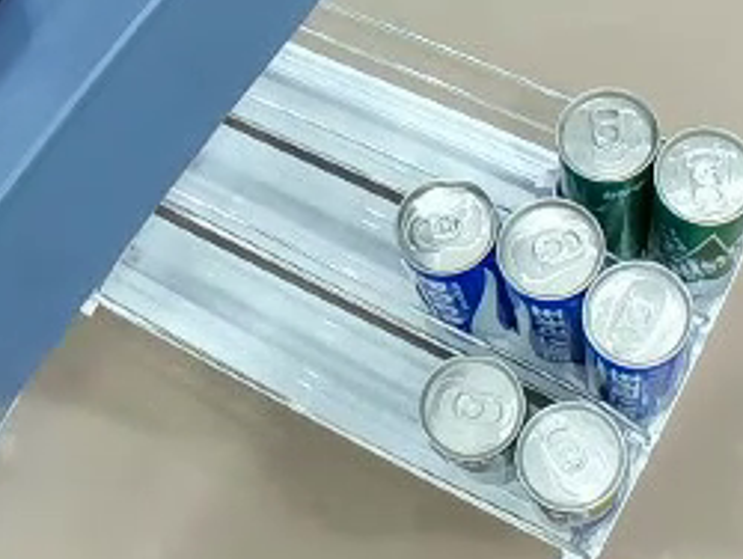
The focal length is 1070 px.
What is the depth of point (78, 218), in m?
0.415
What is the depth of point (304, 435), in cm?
64.7
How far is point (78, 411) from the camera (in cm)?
68.3
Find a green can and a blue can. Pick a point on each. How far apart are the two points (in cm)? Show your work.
Green can: pixel (604, 132), depth ≈ 51.6 cm
Blue can: pixel (637, 313), depth ≈ 48.3 cm
Offset across the image ≈ 8.8 cm
Depth offset = 51.6 - 48.3 = 3.3 cm
Distance = sqrt(offset across the image^2 + depth offset^2) = sqrt(8.8^2 + 3.3^2) = 9.4 cm
